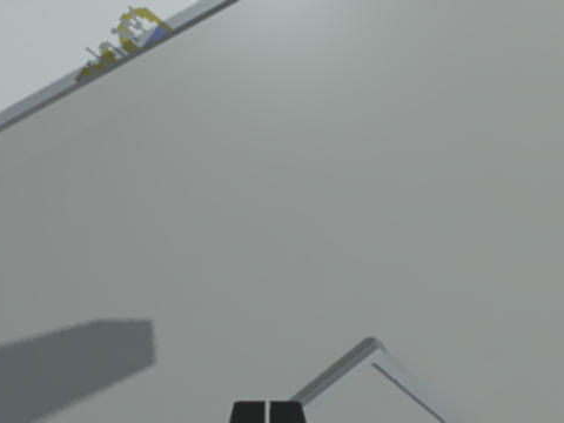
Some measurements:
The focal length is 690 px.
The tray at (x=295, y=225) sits 15 cm from the camera.
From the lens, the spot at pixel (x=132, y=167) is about 14 cm away.
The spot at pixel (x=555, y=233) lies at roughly 15 cm from the camera.
